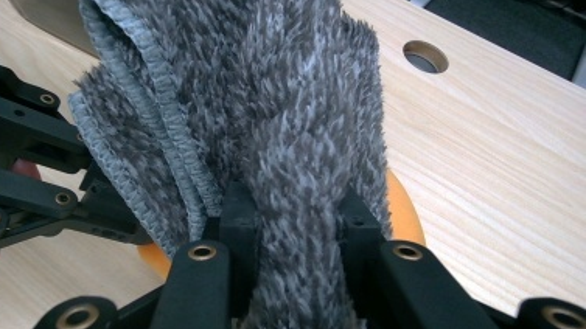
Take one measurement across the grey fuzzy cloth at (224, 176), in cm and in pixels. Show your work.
Physical span: about 8.4 cm
Opposite edges: (108, 176), (386, 176)
Span in pixels = 386 - 108 = 278 px
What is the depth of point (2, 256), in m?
0.198
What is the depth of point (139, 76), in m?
0.087
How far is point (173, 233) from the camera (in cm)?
9.9
